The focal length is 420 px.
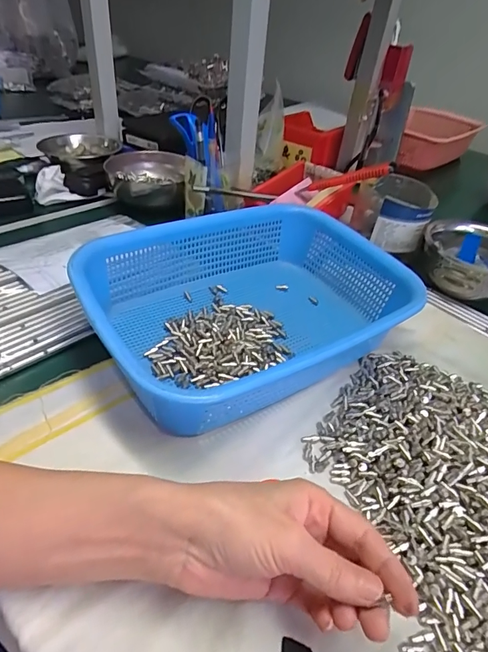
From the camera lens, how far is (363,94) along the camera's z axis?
699 millimetres

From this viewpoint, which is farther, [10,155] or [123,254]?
[10,155]

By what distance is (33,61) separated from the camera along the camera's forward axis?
127.2 cm

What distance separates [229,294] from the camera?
451mm

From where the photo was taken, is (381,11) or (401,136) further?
(401,136)

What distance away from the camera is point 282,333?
41.7 centimetres

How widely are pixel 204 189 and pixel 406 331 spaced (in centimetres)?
28.6

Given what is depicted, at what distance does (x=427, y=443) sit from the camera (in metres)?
0.310

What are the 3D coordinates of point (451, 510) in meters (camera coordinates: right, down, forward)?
(0.135, 0.120, 0.275)

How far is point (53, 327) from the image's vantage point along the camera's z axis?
38.4cm

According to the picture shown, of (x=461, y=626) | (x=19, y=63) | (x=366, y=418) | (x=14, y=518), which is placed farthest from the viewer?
(x=19, y=63)

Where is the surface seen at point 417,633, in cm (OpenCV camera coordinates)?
(9.5, 16.9, 23.2)

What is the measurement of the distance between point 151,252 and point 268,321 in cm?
13.3

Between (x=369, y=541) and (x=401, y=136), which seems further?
(x=401, y=136)

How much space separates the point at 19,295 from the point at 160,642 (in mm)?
313

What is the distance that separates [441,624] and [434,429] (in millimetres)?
126

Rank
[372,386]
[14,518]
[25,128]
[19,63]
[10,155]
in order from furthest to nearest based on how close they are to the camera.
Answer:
[19,63] > [25,128] > [10,155] > [372,386] > [14,518]

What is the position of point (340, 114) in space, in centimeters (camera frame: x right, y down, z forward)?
(19.4, -42.5, 84.8)

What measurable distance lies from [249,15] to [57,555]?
49.6cm

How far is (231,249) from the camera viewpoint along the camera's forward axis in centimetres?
46.3

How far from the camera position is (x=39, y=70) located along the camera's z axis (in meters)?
1.310

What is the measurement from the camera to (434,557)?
10.16 inches

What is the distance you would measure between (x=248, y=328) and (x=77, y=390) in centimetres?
16.2
